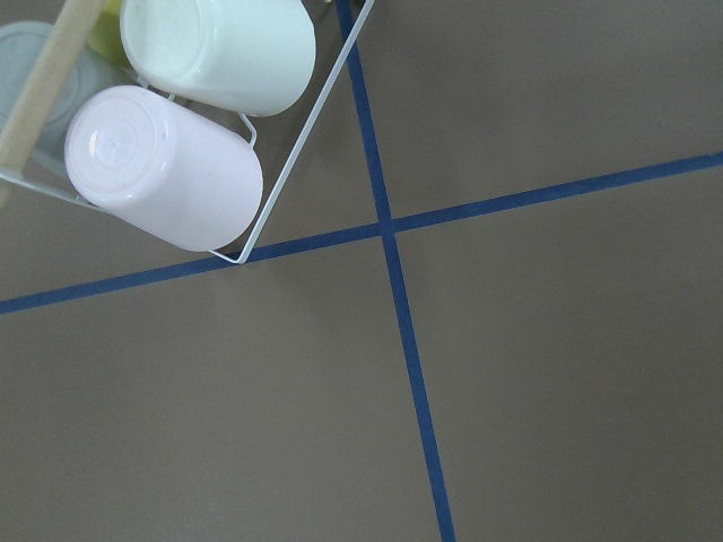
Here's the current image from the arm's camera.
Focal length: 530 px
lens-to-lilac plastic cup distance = 9.3 inches
